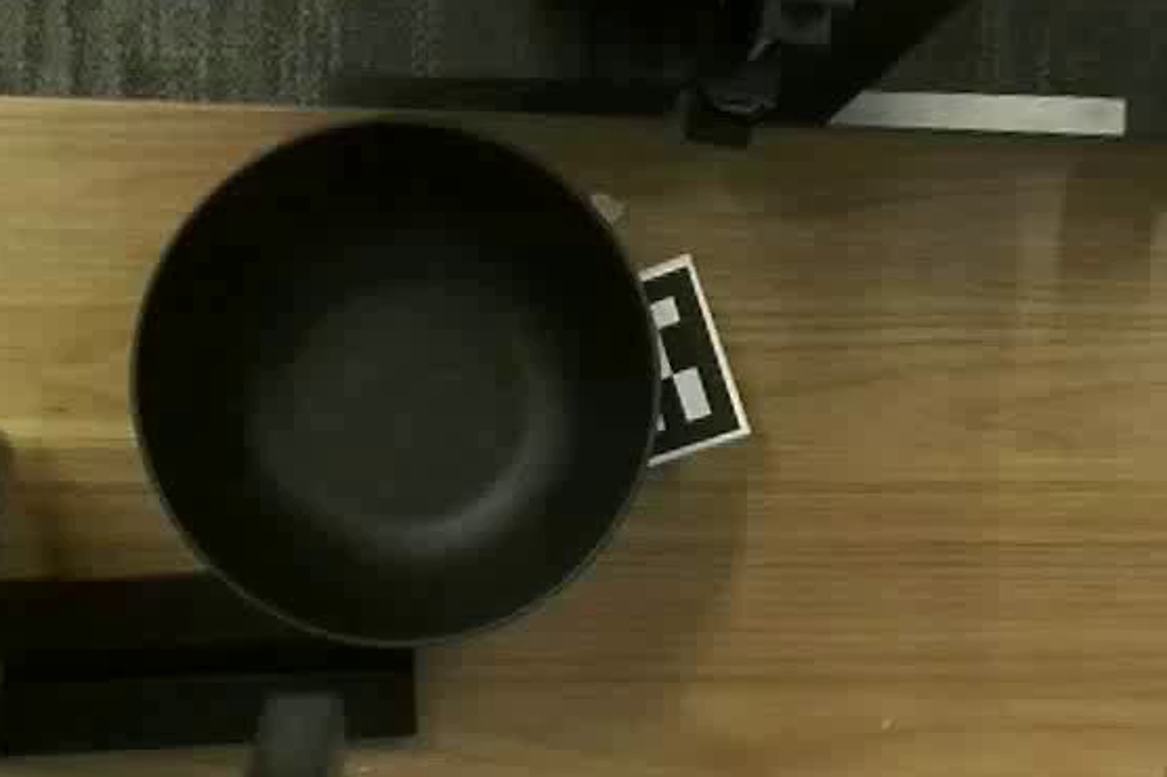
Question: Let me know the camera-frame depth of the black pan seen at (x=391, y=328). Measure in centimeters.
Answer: Approx. 56.0 cm

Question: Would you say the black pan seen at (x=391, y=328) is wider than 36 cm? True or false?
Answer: False

